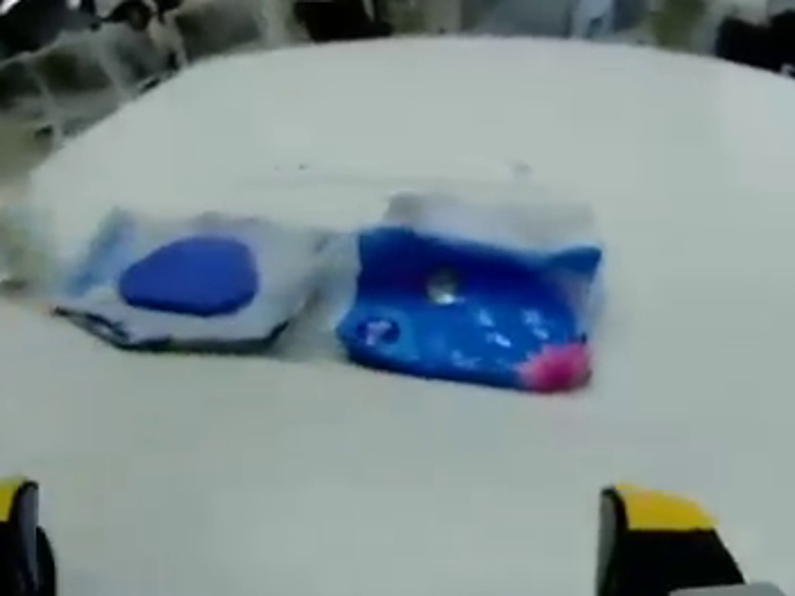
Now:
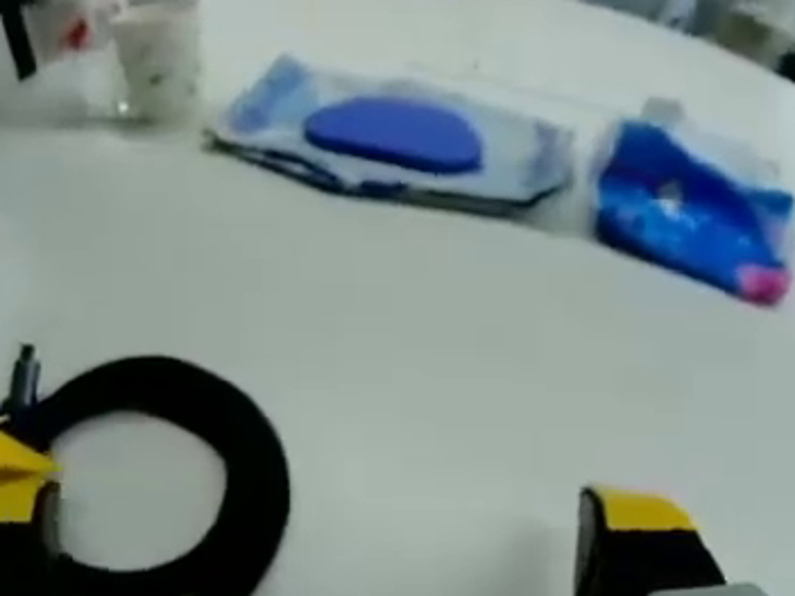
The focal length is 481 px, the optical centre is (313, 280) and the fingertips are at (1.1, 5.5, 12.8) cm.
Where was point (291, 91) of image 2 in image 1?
[113, 248]
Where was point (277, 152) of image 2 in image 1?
[92, 316]
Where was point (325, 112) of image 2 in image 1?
[136, 266]
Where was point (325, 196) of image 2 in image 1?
[124, 353]
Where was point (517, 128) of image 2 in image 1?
[300, 246]
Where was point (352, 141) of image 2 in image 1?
[148, 296]
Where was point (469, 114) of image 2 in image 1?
[257, 240]
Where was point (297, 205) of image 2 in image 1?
[104, 366]
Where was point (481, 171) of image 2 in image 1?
[250, 305]
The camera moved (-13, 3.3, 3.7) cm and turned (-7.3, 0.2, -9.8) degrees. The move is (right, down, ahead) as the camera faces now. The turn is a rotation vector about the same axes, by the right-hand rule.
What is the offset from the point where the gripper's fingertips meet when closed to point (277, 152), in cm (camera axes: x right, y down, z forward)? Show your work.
Same point in image 1: (92, 316)
Lens distortion: too large to triangulate
Depth ≈ 26.6 cm
Right of the camera ≈ -2.0 cm
Down from the camera ≈ -7.3 cm
Offset = (right, down, depth) - fingertips = (-2.0, -7.3, 26.6) - (1.1, 5.5, 12.8) = (-3.1, -12.8, 13.8) cm
Between the fingers? no
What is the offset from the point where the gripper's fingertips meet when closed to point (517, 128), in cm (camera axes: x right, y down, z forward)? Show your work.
Same point in image 1: (300, 246)
Lens distortion: too large to triangulate
Depth ≈ 27.2 cm
Right of the camera ≈ 12.8 cm
Down from the camera ≈ -9.6 cm
Offset = (right, down, depth) - fingertips = (12.8, -9.6, 27.2) - (1.1, 5.5, 12.8) = (11.7, -15.1, 14.4) cm
Between the fingers? no
